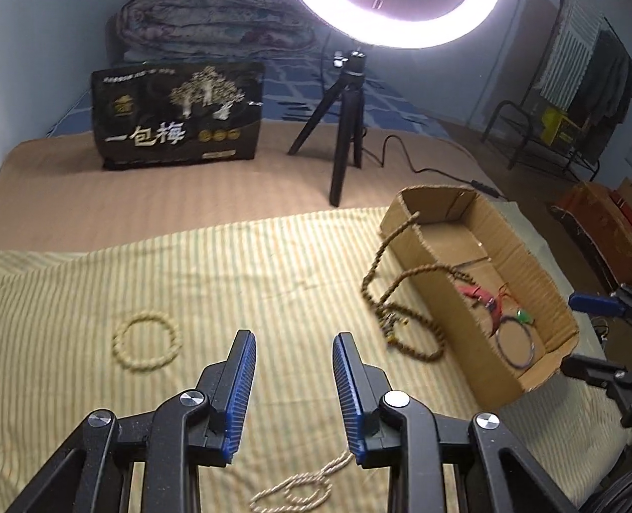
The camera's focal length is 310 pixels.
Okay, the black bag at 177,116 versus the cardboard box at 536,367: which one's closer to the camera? cardboard box
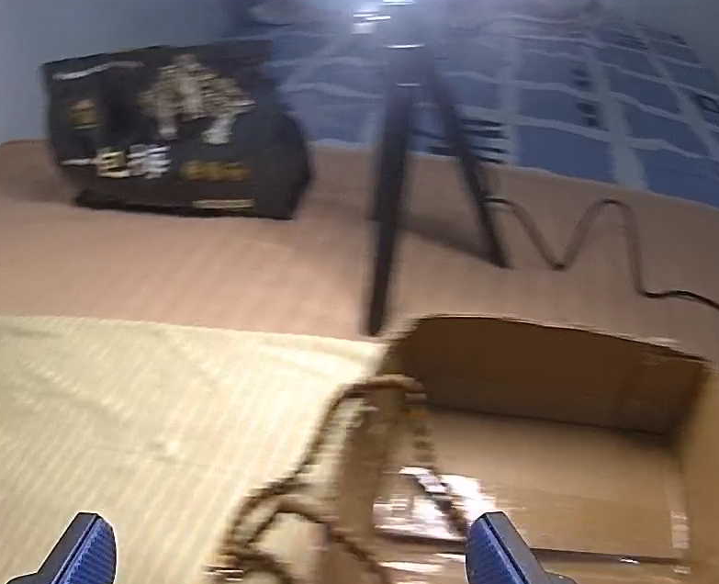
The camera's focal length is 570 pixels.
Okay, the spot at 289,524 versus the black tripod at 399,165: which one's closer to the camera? spot at 289,524
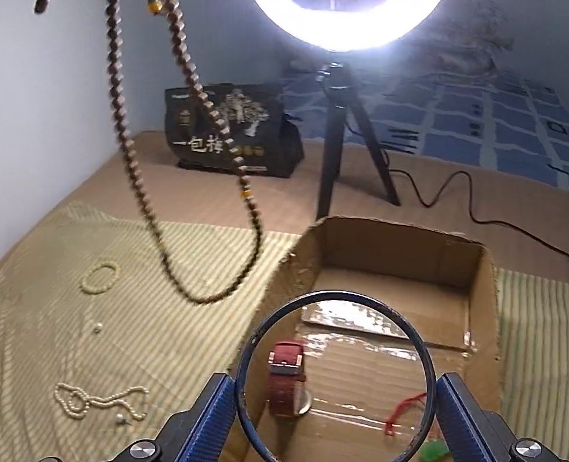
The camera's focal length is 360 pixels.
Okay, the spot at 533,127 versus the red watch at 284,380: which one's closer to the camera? red watch at 284,380
